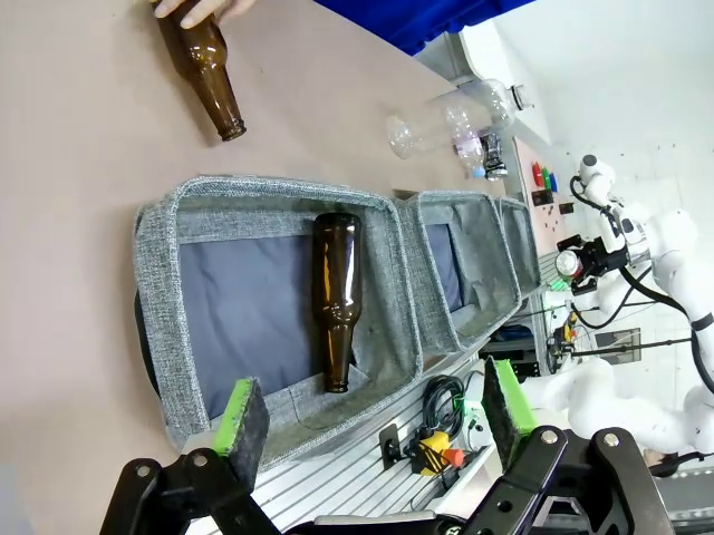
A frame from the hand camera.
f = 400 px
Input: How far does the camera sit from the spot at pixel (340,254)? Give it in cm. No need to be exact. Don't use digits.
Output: Forty-two centimetres
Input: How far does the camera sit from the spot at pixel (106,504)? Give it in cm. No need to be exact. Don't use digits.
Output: Twenty-four centimetres
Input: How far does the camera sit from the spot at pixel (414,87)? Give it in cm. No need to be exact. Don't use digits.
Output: Seventy-five centimetres
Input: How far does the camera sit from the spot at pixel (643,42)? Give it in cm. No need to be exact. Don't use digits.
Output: Two hundred twenty-nine centimetres
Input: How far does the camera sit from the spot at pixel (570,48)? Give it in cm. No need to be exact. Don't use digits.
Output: Two hundred fifty-seven centimetres
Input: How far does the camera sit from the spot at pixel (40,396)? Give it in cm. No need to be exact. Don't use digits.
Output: Twenty-two centimetres
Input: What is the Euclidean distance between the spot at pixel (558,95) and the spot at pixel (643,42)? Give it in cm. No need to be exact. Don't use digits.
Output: Ninety-six centimetres
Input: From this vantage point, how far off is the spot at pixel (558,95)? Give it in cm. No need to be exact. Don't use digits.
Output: Three hundred two centimetres
